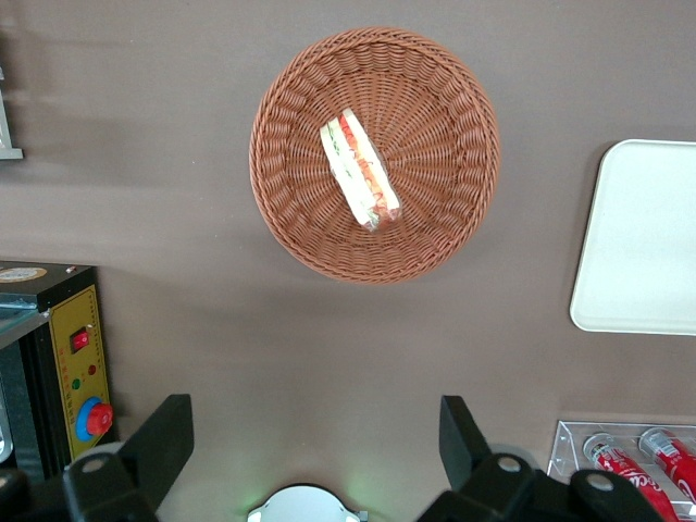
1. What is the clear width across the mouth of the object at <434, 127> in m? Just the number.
0.273
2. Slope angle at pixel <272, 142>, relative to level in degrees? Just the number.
62
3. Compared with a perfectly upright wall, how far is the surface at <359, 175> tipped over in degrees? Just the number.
49
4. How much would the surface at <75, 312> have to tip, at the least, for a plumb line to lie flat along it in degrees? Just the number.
1
